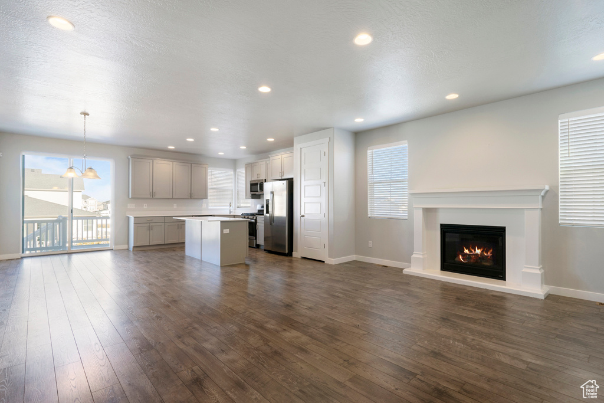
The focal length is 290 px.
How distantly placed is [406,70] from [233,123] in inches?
129

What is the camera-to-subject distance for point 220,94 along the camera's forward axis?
404 cm

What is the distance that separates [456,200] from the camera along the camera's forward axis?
4527 millimetres

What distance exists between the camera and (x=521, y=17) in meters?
2.35

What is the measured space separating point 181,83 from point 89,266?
13.5ft

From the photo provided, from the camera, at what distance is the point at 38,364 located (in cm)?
213

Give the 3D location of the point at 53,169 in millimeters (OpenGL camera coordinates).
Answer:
(-5871, 768, -6797)

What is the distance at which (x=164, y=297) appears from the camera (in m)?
3.64

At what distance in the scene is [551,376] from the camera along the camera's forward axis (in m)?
1.99

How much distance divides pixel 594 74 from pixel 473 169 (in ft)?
5.50

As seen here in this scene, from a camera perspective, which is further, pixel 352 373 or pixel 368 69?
pixel 368 69

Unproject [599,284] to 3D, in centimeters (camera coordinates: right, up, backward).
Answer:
(362, -100, -349)

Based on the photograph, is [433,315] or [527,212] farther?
[527,212]

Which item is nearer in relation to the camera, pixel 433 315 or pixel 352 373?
pixel 352 373

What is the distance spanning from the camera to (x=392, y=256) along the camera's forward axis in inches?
218

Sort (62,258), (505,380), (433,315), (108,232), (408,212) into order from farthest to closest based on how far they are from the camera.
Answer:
(108,232) > (62,258) > (408,212) > (433,315) > (505,380)

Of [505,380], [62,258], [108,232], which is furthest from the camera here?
[108,232]

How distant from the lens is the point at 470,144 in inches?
178

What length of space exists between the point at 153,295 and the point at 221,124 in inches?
129

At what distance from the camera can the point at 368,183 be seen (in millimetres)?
5934

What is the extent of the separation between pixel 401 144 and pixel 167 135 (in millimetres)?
4996

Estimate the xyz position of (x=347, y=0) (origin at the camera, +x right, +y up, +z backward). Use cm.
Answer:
(34, 151, -216)

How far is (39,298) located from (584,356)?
5.70m
